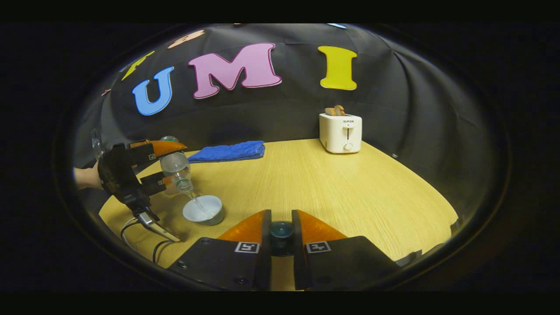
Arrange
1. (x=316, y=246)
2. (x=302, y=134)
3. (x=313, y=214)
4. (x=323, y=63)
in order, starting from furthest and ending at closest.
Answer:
(x=302, y=134) → (x=323, y=63) → (x=313, y=214) → (x=316, y=246)

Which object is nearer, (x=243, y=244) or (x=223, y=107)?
(x=243, y=244)

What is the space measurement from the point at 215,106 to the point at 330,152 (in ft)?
1.865

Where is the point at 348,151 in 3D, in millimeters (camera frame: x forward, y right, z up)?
(517, 270, 43)

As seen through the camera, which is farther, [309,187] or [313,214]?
[309,187]

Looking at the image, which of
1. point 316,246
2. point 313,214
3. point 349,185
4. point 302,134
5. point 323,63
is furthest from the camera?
point 302,134

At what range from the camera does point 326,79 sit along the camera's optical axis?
1.713 ft

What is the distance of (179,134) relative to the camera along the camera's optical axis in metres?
0.614

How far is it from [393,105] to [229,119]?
3.026 ft

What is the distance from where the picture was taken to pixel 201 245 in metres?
0.061

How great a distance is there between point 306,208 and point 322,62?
0.660m

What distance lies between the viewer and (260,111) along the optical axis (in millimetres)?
607

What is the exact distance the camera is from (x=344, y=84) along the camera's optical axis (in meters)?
0.532

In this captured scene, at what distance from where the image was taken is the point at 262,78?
507mm

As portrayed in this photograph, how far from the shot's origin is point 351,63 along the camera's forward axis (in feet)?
1.491

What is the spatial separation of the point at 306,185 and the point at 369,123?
0.601 meters

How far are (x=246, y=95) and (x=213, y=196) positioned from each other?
19.86 inches

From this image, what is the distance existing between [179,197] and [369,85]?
0.971m

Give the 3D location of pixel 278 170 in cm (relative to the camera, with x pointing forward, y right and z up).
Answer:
(45.2, -0.9, -3.4)

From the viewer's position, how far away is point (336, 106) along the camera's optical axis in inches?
21.64

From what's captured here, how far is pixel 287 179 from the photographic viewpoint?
0.397 m

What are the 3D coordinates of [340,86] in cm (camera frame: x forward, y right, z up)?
(53.9, 28.6, 40.4)

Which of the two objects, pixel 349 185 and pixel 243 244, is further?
pixel 349 185
